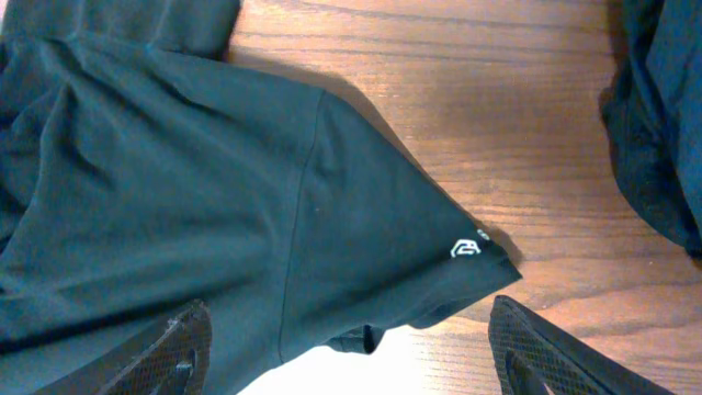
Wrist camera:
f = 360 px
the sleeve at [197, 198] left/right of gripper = Left
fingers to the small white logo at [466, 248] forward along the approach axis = 12.8 cm
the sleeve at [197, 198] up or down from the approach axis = Down
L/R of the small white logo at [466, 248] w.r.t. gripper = Right
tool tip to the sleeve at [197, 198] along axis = 17.1 cm
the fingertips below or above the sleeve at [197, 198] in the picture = Below
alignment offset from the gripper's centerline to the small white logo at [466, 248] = Right by 7.8 cm, then down by 5.8 cm
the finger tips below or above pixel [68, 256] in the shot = Below
